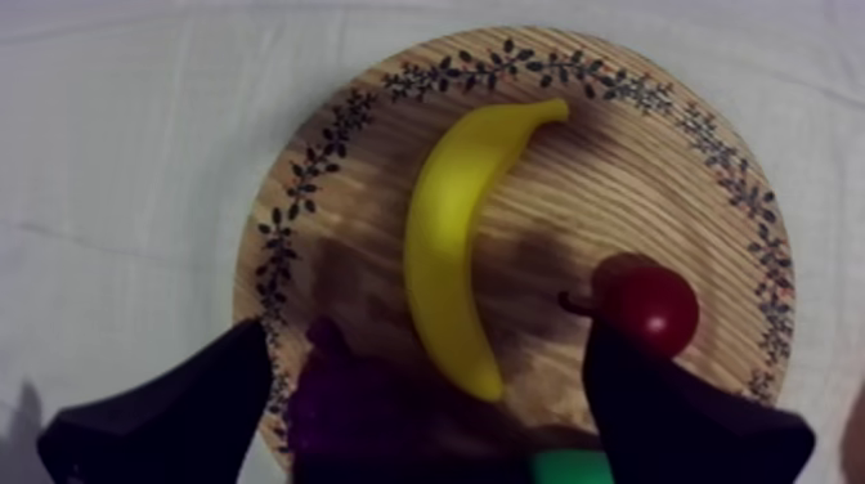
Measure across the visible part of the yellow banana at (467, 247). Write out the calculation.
Physical span ≈ 12.9 cm
Edges: (439, 369), (501, 104)
Apparent span = √((501 − 439)² + (369 − 104)²) = 272 px
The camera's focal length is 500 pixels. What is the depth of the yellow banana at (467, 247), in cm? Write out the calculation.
Distance = focal length × physical span ÷ apparent span = 500 × 12.9 ÷ 272 = 23.7 cm
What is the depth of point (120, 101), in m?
0.278
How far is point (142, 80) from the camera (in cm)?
27.6
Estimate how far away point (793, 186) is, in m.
0.235
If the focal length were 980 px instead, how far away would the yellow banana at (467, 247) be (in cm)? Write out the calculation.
Distance = focal length × physical span ÷ apparent span = 980 × 12.9 ÷ 272 = 46.5 cm
